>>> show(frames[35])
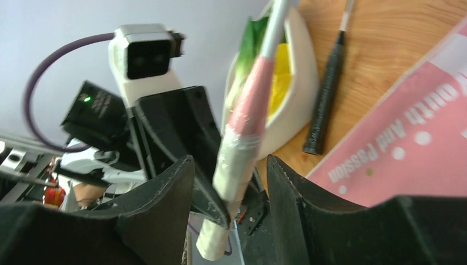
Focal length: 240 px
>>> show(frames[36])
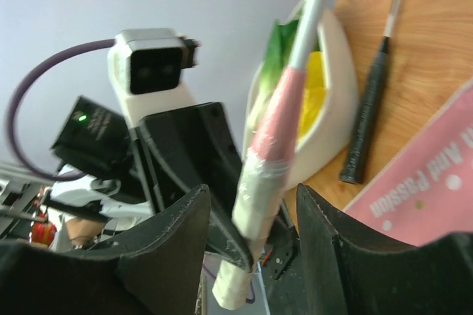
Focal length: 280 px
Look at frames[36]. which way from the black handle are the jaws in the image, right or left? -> Left
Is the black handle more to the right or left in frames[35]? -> Right
